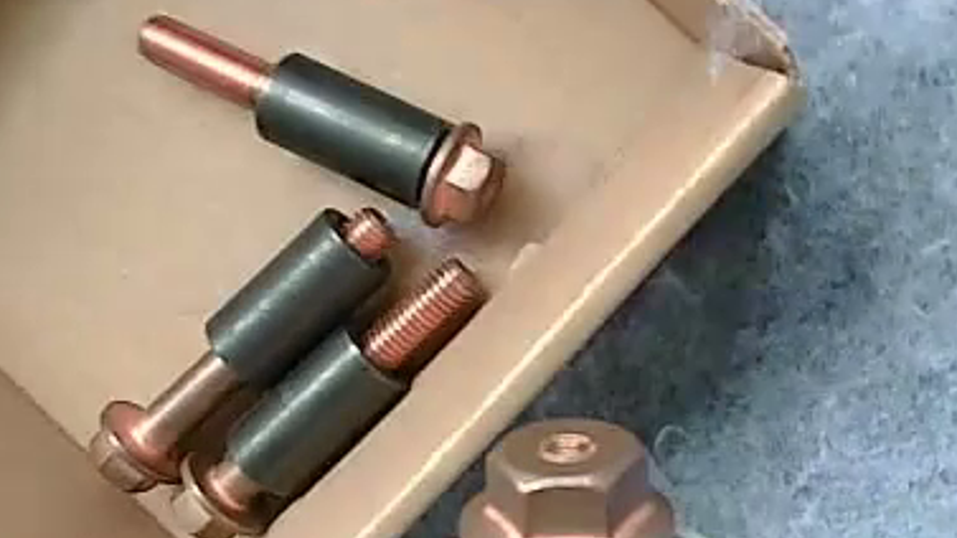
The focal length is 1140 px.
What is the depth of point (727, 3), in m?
0.171
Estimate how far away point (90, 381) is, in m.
0.239
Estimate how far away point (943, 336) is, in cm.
21.7
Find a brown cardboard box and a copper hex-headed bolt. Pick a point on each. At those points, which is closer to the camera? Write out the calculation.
Brown cardboard box: pixel (26, 211), depth ≈ 23.8 cm
Copper hex-headed bolt: pixel (427, 161), depth ≈ 20.7 cm
Comparison: 20.7 < 23.8
Closer to the camera: copper hex-headed bolt
